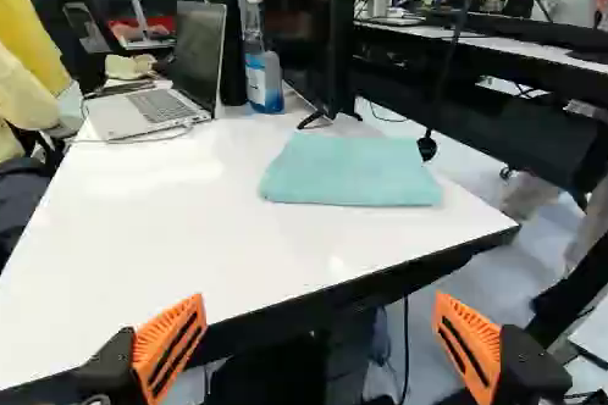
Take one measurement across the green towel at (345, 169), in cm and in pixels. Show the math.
Real size ~ 25.3 cm
Endpoints: (268, 166), (429, 174)
Apparent size = sqrt((429 - 268)**2 + (174 - 166)**2) = 161 px
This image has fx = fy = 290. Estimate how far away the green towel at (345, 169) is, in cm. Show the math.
Depth = focal length * real size / apparent size = 290 * 25.3 / 161 = 45.6 cm
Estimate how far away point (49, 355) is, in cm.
22.3
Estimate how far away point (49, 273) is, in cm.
29.2
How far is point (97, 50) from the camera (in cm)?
127.1
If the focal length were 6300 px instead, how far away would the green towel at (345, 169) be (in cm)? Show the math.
Depth = focal length * real size / apparent size = 6300 * 25.3 / 161 = 990.0 cm
